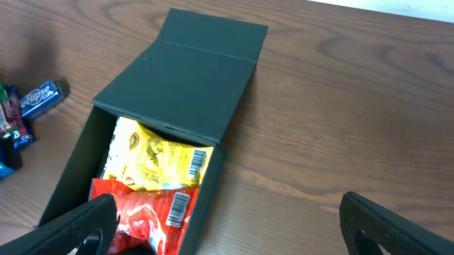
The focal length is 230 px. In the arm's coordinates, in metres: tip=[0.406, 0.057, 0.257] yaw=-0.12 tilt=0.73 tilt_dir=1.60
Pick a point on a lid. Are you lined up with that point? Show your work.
Lid: at (177, 89)
Going straight down, the gripper lands at: (248, 200)
Offset right in the image ~ -0.103 m
Offset up in the image ~ 0.161 m
Image right, in the arm's axes = (cos(yaw), sin(yaw)) = (cos(-0.12), sin(-0.12)) = (0.993, -0.120)
Image up, in the arm's axes = (-sin(yaw), cos(yaw)) = (0.120, 0.993)
Move = offset right * image right + offset up * image up = -0.103 * (0.993, -0.120) + 0.161 * (0.120, 0.993) = (-0.083, 0.172) m
Goal = tip + move = (0.406, 0.057) + (-0.083, 0.172) = (0.323, 0.229) m
Length of the move = sqrt((-0.083)**2 + 0.172**2) = 0.191 m
Lined up (within 0.02 m)? 0.191 >= 0.02, so no
